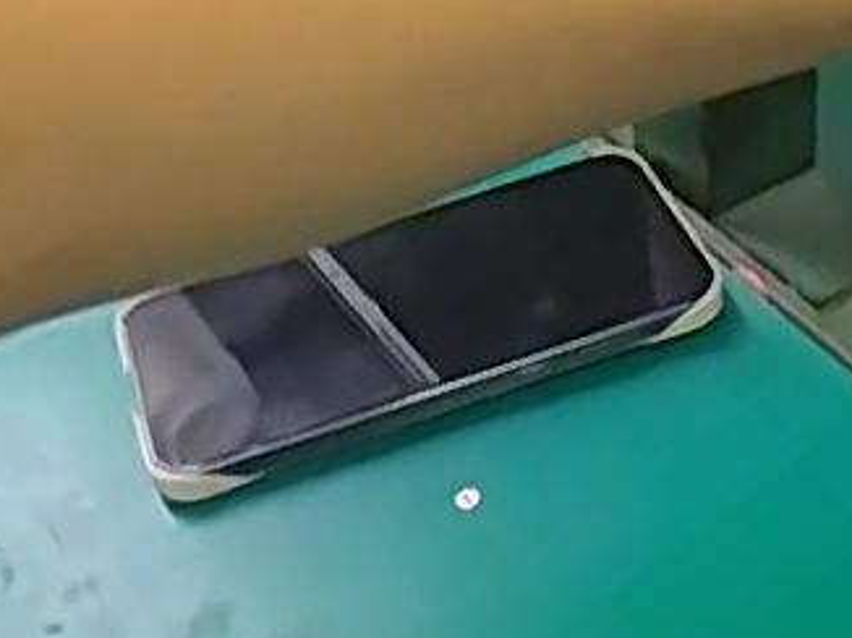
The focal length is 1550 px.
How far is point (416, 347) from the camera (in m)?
0.417
